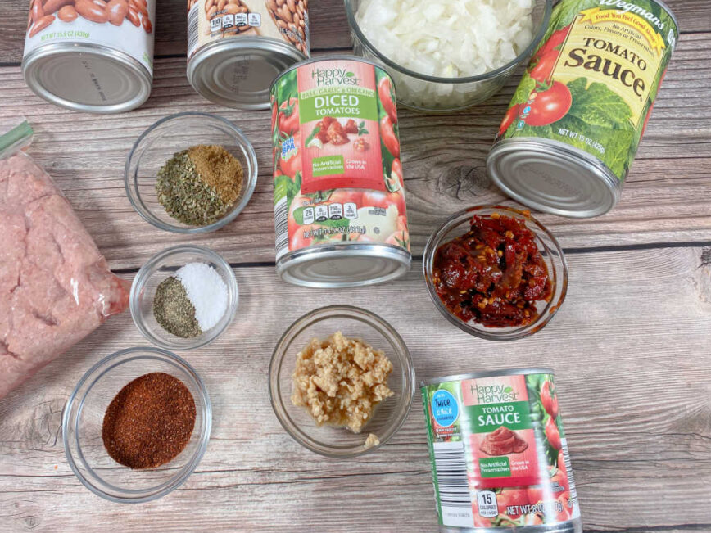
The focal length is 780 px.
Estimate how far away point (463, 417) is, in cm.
38.4
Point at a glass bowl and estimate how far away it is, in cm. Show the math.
Pixel: (93, 416)
Edge pixels: (110, 499), (150, 347)
Size in the image = √((150 - 110)² + (499 - 347)²) = 157 px
Physical size ≈ 8.8 cm
Distance = focal length × physical size / size in the image = 780 × 8.8 / 157 = 43.7 cm
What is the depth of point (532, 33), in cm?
46.2
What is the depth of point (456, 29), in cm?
44.6
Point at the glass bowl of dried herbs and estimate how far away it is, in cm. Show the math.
Pixel: (190, 172)
Edge pixels: (125, 189), (255, 157)
Size in the image = √((255 - 125)² + (189 - 157)²) = 134 px
Physical size ≈ 8.2 cm
Distance = focal length × physical size / size in the image = 780 × 8.2 / 134 = 47.7 cm
